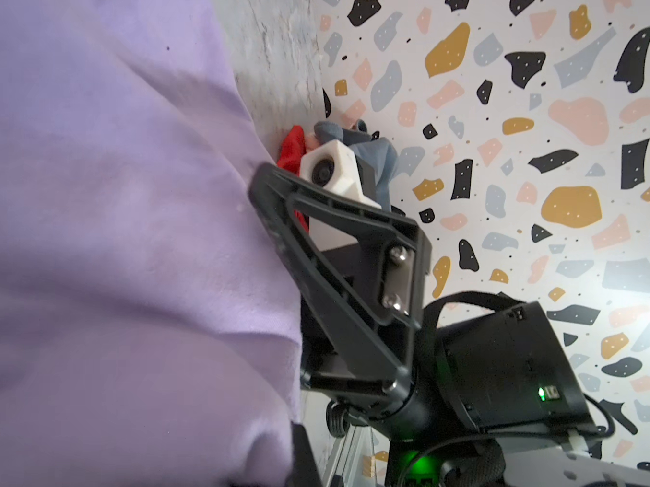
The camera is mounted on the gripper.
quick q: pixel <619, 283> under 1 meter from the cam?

Yes

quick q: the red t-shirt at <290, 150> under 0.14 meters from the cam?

No

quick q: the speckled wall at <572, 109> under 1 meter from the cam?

Yes

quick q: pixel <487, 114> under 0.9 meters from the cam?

Yes

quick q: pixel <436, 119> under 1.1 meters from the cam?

Yes

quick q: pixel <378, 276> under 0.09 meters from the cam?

No

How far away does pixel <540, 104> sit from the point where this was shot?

Approx. 0.464 meters

